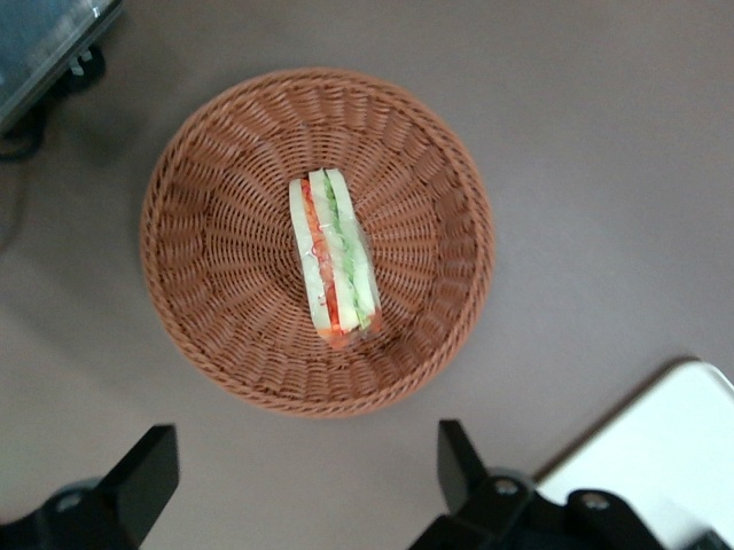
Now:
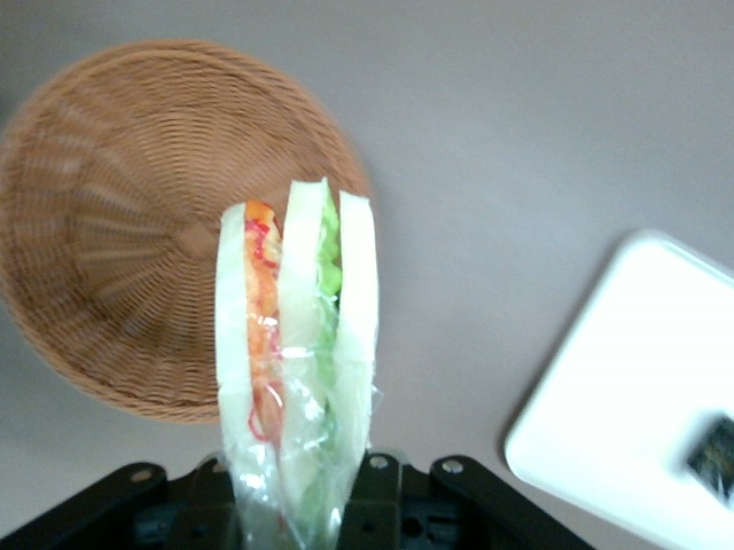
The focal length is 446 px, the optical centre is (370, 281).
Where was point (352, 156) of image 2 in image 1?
[490, 227]
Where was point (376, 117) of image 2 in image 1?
[509, 192]
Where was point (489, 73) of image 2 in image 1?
[617, 187]
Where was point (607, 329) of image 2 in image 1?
[638, 434]
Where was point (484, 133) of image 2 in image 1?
[595, 236]
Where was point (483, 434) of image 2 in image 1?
hidden
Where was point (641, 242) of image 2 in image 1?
[694, 368]
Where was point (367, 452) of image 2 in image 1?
moved
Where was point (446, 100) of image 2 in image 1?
[574, 197]
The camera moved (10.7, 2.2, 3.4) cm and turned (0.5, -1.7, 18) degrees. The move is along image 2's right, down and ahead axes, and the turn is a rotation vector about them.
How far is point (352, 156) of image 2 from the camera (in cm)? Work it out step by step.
Same point in image 1: (490, 227)
Lens distortion: small
With the camera's turn undone = (490, 227) rotated by (-0.5, 1.7, -18) degrees = (482, 194)
Disparity in x = 482 - 352 = 130 px
Pixels from centre = 482 - 370 = 112 px
Depth = (focal length * move right - pixels from centre * move ahead) / disparity = (446 * 10.7 - 112 * 3.4) / 130 = (4772.2 - 380.8) / 130 = 4391.4 / 130 = 33.8 cm
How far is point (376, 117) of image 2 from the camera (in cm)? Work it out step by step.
Same point in image 1: (509, 192)
Lens distortion: small
With the camera's turn undone = (509, 192) rotated by (-0.5, 1.7, -18) degrees = (489, 154)
Disparity in x = 489 - 376 = 113 px
Pixels from centre = 489 - 370 = 119 px
Depth = (focal length * move right - pixels from centre * move ahead) / disparity = (446 * 10.7 - 119 * 3.4) / 113 = (4772.2 - 404.6) / 113 = 4367.6 / 113 = 38.7 cm
